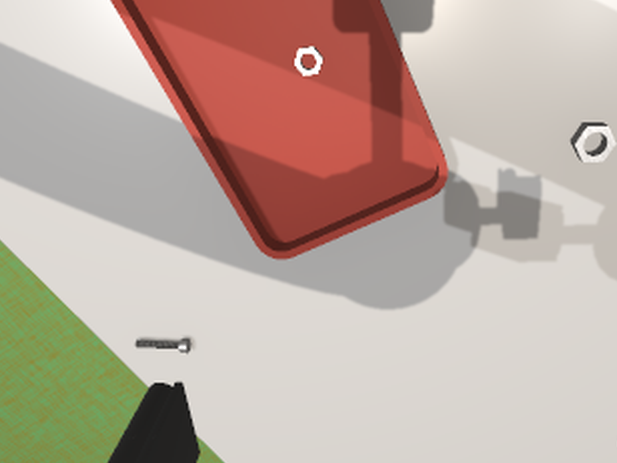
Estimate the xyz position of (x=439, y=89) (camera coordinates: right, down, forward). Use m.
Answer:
(0.071, -0.075, 0.334)

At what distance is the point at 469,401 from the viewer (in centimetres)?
40.5

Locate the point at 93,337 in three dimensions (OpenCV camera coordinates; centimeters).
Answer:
(-42.3, 21.7, 127.4)

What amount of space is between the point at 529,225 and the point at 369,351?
13.0cm

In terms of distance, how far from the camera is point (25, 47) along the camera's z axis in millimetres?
354

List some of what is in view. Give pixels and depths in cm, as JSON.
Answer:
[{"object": "bolt", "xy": [167, 345], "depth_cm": 40.6}, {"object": "nut", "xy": [299, 61], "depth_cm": 32.9}, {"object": "tray", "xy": [237, 27], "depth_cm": 33.4}]

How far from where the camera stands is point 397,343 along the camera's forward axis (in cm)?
39.4

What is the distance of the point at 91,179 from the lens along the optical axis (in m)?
0.377

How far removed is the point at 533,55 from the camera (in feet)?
1.056

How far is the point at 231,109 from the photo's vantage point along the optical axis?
34.9cm

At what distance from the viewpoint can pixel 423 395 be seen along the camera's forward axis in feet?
1.335

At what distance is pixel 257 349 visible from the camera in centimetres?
40.8
